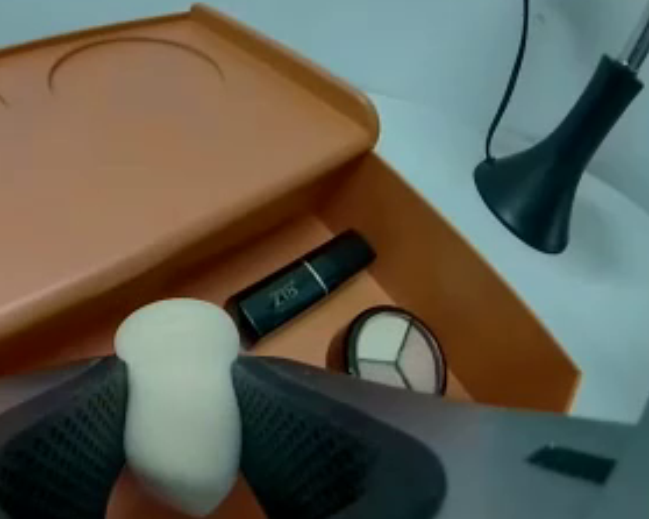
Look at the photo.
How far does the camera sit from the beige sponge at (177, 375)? about 9.4 centimetres
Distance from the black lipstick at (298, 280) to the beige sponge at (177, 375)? about 7.1 centimetres
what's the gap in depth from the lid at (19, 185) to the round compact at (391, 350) about 8.3 centimetres
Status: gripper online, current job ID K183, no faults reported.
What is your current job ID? It's K183.
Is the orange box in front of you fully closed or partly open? The orange box is partly open.
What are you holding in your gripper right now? A pale, rounded makeup sponge.
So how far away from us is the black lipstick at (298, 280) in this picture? about 15.3 centimetres
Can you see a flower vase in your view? No, there isn't one.
